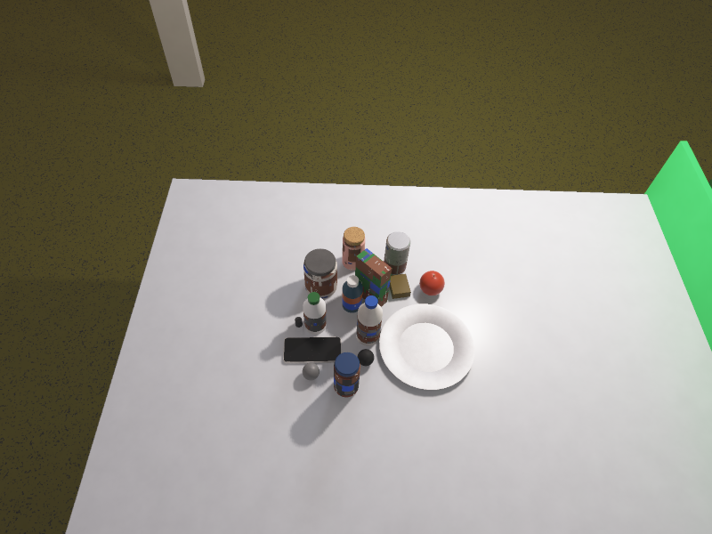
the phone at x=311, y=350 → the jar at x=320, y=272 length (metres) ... 0.20
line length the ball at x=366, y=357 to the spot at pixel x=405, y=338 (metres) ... 0.13
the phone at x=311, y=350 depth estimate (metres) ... 1.36
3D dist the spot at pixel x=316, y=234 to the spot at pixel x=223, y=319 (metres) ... 0.38
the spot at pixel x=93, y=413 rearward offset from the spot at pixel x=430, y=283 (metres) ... 0.52
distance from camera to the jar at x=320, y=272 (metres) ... 1.36
